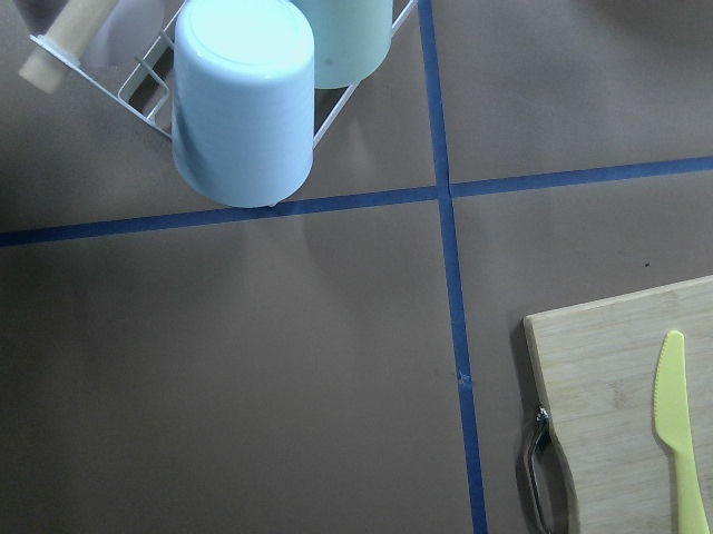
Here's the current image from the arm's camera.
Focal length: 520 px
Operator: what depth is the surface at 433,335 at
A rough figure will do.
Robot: Approximately 14 inches.
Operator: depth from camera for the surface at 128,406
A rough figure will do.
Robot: Roughly 14 inches from the viewpoint.
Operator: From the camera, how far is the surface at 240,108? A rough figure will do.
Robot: 9 inches or so.
